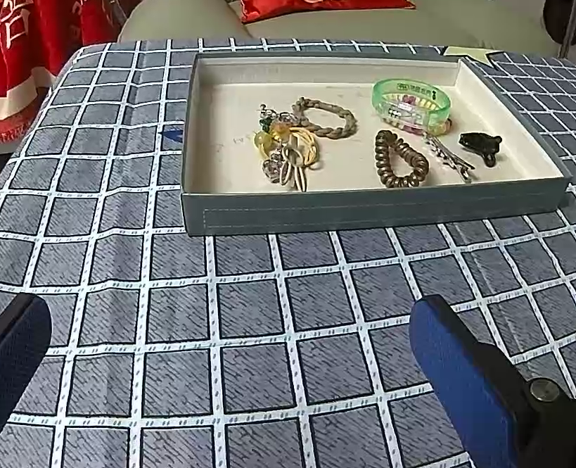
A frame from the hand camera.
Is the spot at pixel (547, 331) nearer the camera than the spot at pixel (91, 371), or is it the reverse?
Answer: the spot at pixel (91, 371)
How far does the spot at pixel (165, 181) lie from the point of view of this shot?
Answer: 307 mm
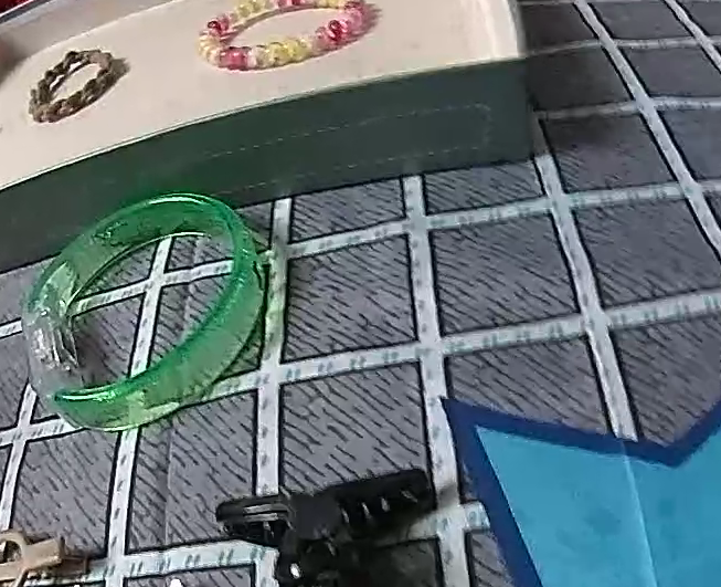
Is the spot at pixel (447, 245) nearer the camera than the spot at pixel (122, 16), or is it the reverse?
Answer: the spot at pixel (447, 245)
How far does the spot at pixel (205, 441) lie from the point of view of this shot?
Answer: 157 mm
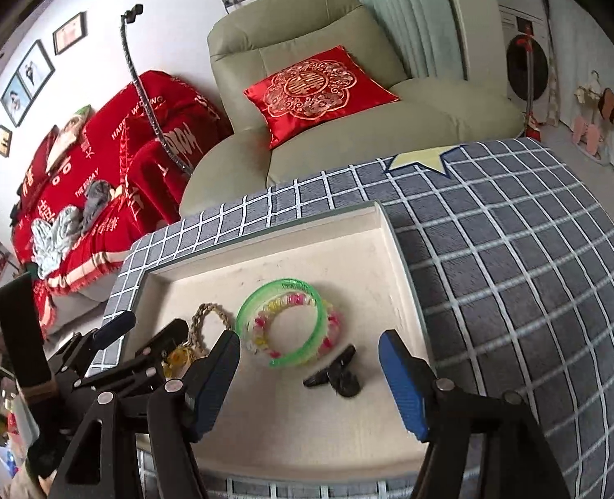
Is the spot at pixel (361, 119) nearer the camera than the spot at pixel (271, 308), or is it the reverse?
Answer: the spot at pixel (271, 308)
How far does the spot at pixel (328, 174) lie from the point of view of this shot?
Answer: 331 mm
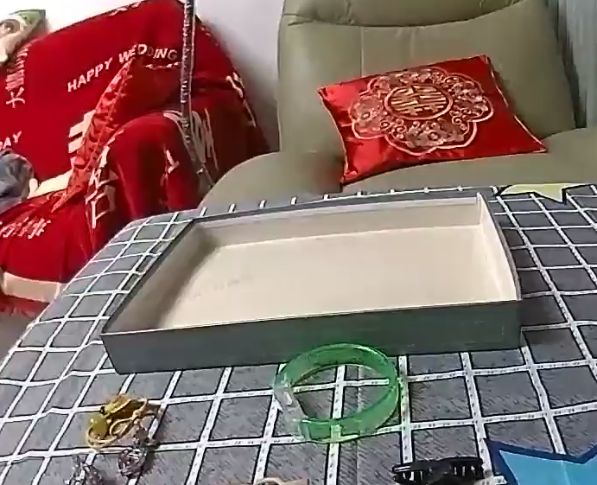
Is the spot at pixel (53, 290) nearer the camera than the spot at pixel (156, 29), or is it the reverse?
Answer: the spot at pixel (53, 290)
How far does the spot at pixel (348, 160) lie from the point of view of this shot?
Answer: 1109 mm
